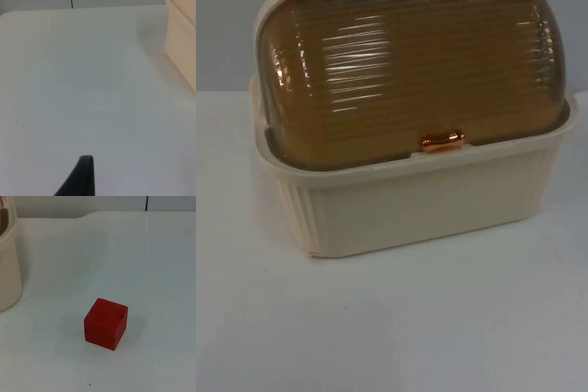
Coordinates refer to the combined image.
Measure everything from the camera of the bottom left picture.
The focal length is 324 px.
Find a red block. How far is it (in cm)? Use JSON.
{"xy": [105, 324], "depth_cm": 44.0}
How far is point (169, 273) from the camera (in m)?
0.592
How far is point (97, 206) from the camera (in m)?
0.729
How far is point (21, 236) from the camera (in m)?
0.676
